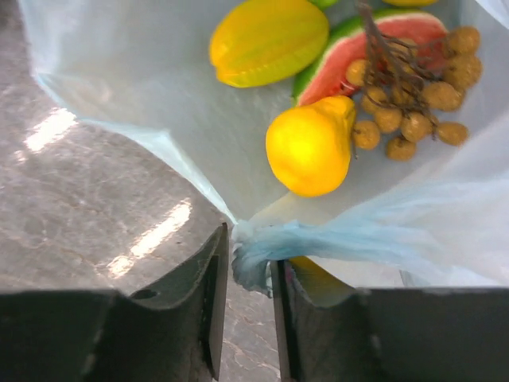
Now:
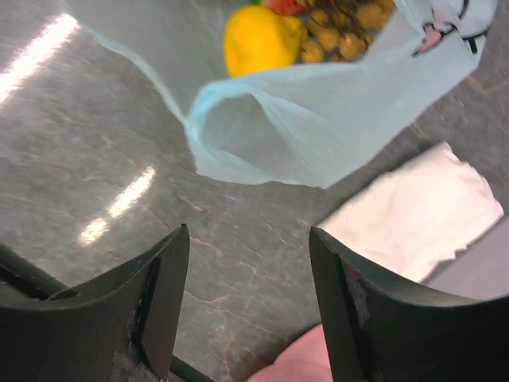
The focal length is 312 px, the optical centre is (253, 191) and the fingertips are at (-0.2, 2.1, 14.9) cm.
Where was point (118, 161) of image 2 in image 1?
[133, 248]
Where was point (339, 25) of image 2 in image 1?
[401, 104]
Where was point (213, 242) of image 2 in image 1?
[233, 339]
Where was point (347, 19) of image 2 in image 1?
[411, 98]
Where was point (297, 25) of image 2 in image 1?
[349, 106]
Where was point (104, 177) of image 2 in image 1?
[116, 264]
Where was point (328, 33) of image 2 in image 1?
[388, 114]
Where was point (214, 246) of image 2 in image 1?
[233, 344]
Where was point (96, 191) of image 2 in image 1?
[107, 278]
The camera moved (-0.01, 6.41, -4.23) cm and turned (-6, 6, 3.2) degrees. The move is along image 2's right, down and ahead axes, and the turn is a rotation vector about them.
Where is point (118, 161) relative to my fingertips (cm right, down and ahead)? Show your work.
Same point in image 1: (133, 248)
Lens distortion: small
Corrected for the turn = (133, 248) rotated by (6, -6, -3.2) degrees = (99, 224)
Parallax in y = 224 - 161 = 63 px
Pixels from centre = 224 - 191 = 33 px
Depth = (focal length · move down - pixels from centre · move ahead) / parallax = (312 · 6.41 - 33 · (-4.23)) / 63 = (1999.92 - (-139.59)) / 63 = 2139.51 / 63 = 34.0 cm
Right of the camera = (x - centre x) · depth / focal length = (118 - 253) · 34.0 / 312 = -14.7 cm
Down from the camera = (y - centre y) · depth / focal length = (161 - 191) · 34.0 / 312 = -3.3 cm
From the fingertips = (right, down, depth) - fingertips = (-14.7, -3.3, 34.0) - (-0.2, 2.1, 14.9) = (-14.5, -5.4, 19.1) cm
If I closed now, would that point be between the fingertips? no
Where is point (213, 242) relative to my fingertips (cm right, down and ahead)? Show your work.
Same point in image 1: (233, 339)
Lens distortion: small
Corrected for the turn = (233, 339) rotated by (6, -6, -3.2) degrees = (209, 304)
Parallax in y = 304 - 242 = 62 px
Pixels from centre = 304 - 191 = 113 px
Depth = (focal length · move down - pixels from centre · move ahead) / parallax = (312 · 6.41 - 113 · (-4.23)) / 62 = (1999.92 - (-477.99)) / 62 = 2477.91 / 62 = 40.0 cm
Right of the camera = (x - centre x) · depth / focal length = (213 - 253) · 40.0 / 312 = -5.1 cm
Down from the camera = (y - centre y) · depth / focal length = (242 - 191) · 40.0 / 312 = 6.5 cm
From the fingertips = (right, down, depth) - fingertips = (-5.1, 6.5, 40.0) - (-0.2, 2.1, 14.9) = (-4.9, 4.4, 25.1) cm
If I closed now, would that point be between the fingertips? no
